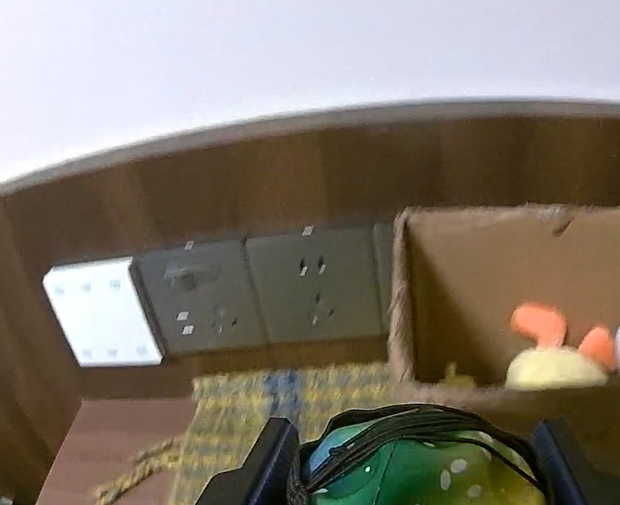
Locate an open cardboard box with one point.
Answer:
[580, 424]

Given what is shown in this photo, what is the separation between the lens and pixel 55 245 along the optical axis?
1.133ft

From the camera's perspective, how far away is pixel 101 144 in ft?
1.132

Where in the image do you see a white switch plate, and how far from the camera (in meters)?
(104, 313), 0.355 meters

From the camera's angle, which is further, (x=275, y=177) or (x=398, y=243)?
(x=275, y=177)

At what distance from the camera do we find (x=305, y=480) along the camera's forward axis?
86 mm

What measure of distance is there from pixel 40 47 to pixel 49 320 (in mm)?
222

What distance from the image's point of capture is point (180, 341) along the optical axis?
0.364 m

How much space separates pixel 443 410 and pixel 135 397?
37.9 centimetres

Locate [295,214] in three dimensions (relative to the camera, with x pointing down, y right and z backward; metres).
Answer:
(-0.024, -0.009, -0.313)

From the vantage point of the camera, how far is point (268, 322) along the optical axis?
34.8 cm

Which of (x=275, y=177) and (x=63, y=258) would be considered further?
(x=63, y=258)

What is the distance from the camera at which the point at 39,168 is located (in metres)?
0.352

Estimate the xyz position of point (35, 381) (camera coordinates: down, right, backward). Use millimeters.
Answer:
(116, -282, -422)

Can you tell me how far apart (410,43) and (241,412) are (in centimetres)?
28.9

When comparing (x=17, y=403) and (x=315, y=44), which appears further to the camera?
(x=17, y=403)

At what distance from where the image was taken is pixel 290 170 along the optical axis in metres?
0.299

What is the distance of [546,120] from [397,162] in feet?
0.312

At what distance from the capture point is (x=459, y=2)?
276 mm
